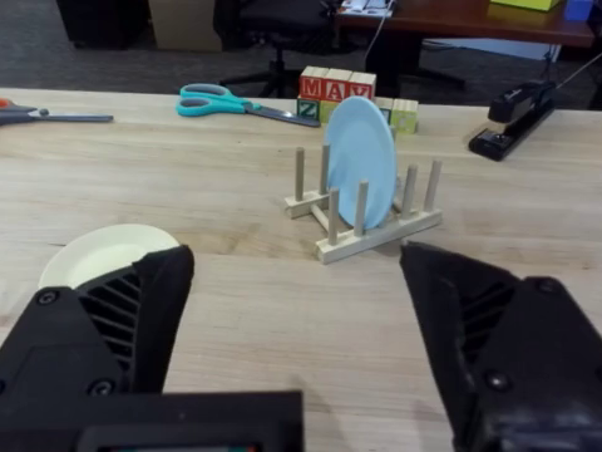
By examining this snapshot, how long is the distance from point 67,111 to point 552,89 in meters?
0.638

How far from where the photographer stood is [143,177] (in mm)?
492

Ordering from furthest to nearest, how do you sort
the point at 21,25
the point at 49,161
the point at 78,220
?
1. the point at 21,25
2. the point at 49,161
3. the point at 78,220

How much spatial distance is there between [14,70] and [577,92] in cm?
346.5

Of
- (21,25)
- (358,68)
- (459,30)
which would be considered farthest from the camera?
(21,25)

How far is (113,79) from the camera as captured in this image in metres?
2.819

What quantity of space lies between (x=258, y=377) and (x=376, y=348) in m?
0.087

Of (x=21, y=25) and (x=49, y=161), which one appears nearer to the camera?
(x=49, y=161)

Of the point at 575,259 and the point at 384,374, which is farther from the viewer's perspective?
the point at 575,259

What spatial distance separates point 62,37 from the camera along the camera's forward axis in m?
3.381

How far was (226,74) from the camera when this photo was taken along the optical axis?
2.858 metres

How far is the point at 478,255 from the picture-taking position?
1.344 feet

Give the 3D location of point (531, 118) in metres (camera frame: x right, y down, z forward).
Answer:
(0.288, -0.135, 0.577)

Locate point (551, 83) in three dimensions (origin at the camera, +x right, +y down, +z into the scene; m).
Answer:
(0.323, -0.184, 0.594)

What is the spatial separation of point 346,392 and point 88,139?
0.434m

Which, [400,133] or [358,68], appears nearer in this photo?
[400,133]

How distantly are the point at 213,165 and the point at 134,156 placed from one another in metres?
0.095

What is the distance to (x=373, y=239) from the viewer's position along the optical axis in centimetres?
40.6

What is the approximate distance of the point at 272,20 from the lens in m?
2.069

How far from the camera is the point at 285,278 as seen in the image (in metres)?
0.385

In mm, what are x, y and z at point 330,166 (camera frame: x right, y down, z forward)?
(28, -58, 443)

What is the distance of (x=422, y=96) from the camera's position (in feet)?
8.609

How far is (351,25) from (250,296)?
1127 mm
